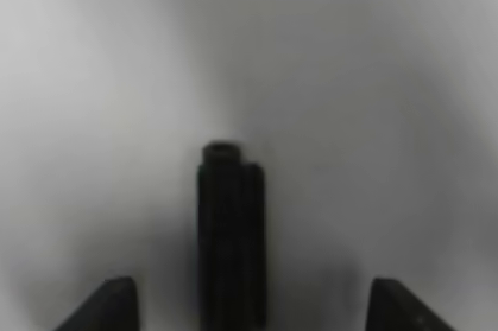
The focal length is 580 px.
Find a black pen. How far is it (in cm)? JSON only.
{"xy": [231, 183], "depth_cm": 11.0}
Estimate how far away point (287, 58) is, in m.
0.111
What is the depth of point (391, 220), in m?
0.124
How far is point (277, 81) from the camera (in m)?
0.113
